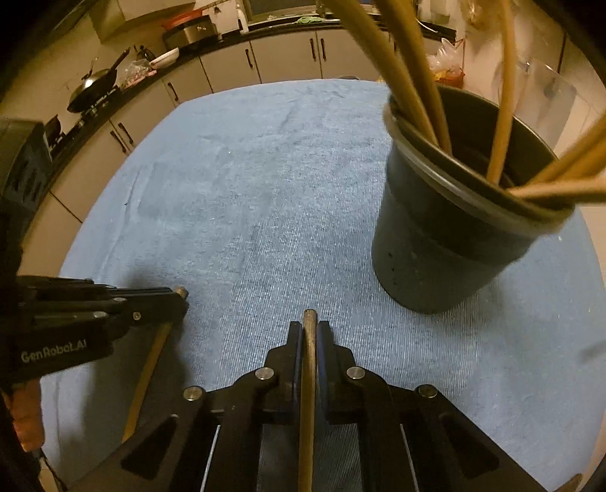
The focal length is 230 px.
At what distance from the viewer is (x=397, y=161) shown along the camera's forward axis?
70 mm

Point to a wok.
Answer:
[94,83]

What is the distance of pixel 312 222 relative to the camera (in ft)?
0.516

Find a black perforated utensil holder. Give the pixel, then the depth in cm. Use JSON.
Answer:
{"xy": [447, 242], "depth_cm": 6.6}

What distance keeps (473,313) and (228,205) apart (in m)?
0.193

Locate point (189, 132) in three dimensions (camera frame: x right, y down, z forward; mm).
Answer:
(-165, -191, 259)

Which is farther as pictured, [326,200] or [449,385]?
[326,200]

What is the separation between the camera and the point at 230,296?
140 mm

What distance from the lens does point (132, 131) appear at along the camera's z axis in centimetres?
68.2

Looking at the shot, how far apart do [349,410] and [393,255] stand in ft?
0.230

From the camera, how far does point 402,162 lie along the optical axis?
0.066m

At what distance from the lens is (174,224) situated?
17.6 centimetres

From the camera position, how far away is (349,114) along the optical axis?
222mm

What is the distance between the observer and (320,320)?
0.416 feet

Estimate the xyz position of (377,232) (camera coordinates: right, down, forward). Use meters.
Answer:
(0.038, -0.019, 0.120)

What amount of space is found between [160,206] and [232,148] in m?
0.096

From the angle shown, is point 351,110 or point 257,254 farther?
point 351,110

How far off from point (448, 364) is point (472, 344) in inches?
0.79

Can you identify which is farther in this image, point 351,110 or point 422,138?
point 351,110
